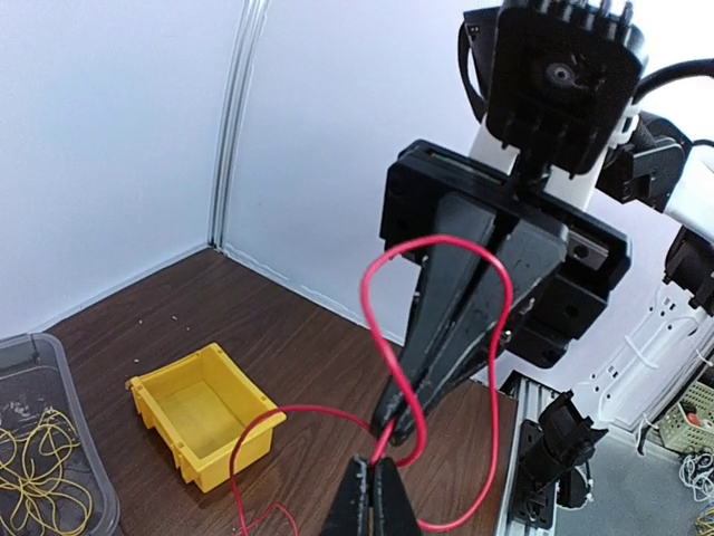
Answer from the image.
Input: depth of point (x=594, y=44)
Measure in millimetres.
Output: It's about 59mm away.
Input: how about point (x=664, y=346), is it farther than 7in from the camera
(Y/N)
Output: Y
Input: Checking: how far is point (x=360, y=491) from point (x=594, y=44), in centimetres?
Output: About 11.0cm.
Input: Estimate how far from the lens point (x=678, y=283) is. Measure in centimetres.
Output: The depth is 32.3cm.
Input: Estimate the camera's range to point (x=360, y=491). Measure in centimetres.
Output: Maybe 7.4cm.
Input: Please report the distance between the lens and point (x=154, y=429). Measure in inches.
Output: About 15.4in.
